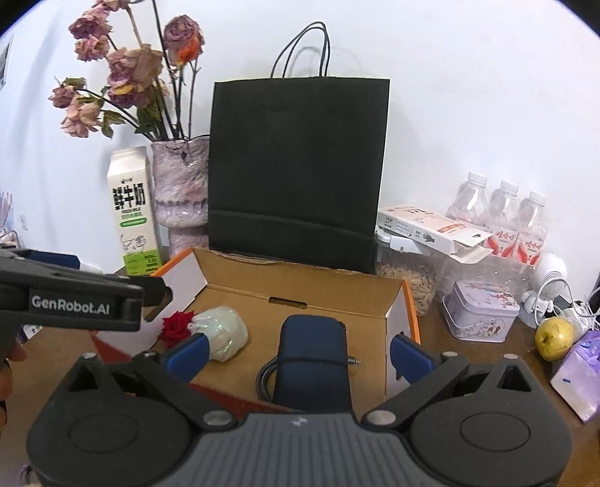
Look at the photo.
Along the camera's viewing axis, the surface at (x=437, y=290) is 16.6 inches out.
The 3D distance between the surface at (x=493, y=271) and the surface at (x=179, y=100) comes to 21.9 inches.
The range from the camera to the surface at (x=353, y=44) is 13.1 inches.
In this image, the depth of the surface at (x=179, y=100) is roughly 12.6 inches.
